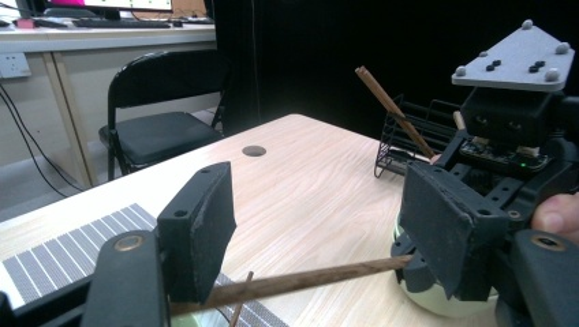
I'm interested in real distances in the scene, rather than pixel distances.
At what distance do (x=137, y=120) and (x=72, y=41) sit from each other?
0.41 meters

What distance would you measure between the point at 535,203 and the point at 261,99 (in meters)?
1.64

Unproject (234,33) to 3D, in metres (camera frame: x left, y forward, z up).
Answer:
(0.285, 1.507, 0.665)

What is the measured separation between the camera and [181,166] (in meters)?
0.54

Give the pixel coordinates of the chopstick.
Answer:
[308, 279]

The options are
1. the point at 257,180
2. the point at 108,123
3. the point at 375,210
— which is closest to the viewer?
the point at 375,210

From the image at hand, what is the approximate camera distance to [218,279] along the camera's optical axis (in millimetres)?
334

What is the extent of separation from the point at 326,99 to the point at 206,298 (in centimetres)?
136.8

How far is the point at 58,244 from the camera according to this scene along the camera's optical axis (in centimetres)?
35.9

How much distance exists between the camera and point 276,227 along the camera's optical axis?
0.42 m

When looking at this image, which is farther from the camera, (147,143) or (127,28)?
(127,28)

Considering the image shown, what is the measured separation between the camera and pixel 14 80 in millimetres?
1129

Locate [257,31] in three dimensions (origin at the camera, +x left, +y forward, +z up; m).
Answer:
(0.170, 1.541, 0.687)

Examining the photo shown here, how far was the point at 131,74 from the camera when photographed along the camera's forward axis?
0.83 m

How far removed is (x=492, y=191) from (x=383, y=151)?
41.7 centimetres

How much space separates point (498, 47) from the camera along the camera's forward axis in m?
0.19

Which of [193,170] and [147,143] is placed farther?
[147,143]

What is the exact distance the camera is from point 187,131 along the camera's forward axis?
119.9 centimetres
